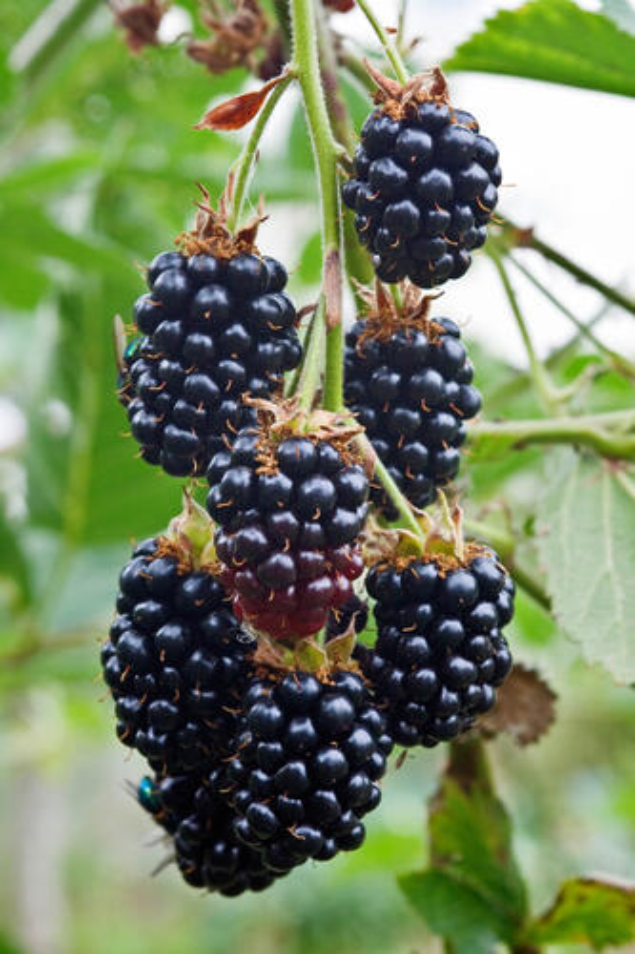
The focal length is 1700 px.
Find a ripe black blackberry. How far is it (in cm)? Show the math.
Location: (206, 344)
Edge pixels: (166, 470), (243, 229)
Apparent size = √((243 - 166)² + (470 - 229)²) = 253 px
True size ≈ 2.8 cm
Distance from the camera = focal length × true size / apparent size = 1700 × 2.8 / 253 = 18.8 cm
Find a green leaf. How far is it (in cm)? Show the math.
Location: (475, 834)
Edge pixels: (452, 746), (508, 935)
Apparent size = √((508 - 452)² + (935 - 746)²) = 197 px
True size ≈ 3.0 cm
Distance from the camera = focal length × true size / apparent size = 1700 × 3.0 / 197 = 25.9 cm
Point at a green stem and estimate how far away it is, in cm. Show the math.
Location: (527, 338)
Edge pixels: (492, 247), (553, 413)
Apparent size = √((553 - 492)² + (413 - 247)²) = 177 px
True size ≈ 2.6 cm
Distance from the camera = focal length × true size / apparent size = 1700 × 2.6 / 177 = 25.0 cm
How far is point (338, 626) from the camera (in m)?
0.195
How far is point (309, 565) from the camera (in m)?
0.180
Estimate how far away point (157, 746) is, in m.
0.190
